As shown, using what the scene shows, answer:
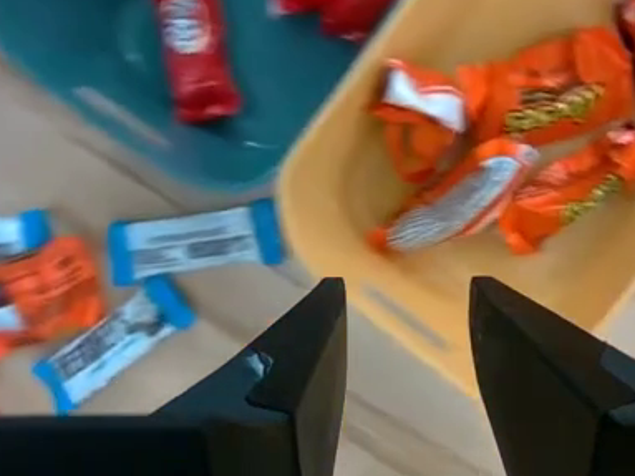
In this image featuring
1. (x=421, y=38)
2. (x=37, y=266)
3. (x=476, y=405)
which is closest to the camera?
(x=421, y=38)

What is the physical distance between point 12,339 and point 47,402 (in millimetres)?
42

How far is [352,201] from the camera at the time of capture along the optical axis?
263mm

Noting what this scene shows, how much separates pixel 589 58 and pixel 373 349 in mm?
175

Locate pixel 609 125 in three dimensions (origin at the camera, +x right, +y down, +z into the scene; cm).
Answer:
(13.5, -5.2, 23.4)

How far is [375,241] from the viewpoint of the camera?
25.6cm

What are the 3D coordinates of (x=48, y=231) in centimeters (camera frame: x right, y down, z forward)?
(-14.6, -0.4, 30.9)

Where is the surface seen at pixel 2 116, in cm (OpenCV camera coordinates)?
(-17.1, -6.7, 30.8)

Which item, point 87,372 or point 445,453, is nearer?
point 445,453

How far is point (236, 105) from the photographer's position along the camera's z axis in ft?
0.872

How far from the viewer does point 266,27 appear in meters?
0.268

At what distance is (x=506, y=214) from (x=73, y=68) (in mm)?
200

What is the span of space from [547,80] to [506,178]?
1.98 inches

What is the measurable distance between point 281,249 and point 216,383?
210mm

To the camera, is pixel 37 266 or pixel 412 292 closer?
pixel 412 292

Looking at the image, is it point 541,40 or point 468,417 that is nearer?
point 541,40

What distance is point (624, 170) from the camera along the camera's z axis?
223mm

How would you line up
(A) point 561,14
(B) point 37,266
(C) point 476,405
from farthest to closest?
(B) point 37,266, (C) point 476,405, (A) point 561,14

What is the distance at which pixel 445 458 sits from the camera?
0.282 m

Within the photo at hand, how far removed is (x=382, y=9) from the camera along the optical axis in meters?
0.244

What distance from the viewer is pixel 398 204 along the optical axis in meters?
0.264

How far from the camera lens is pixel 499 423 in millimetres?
88

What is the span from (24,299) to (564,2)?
311 mm
